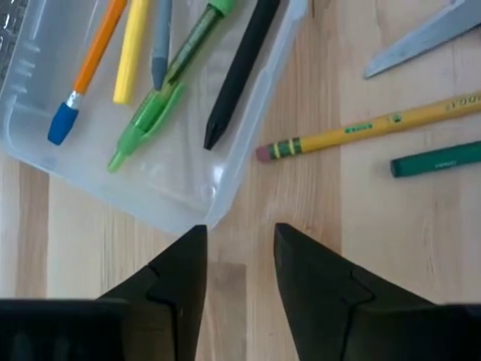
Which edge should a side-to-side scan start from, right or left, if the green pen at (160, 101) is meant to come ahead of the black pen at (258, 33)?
left
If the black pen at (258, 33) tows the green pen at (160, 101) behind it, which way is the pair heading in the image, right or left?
right
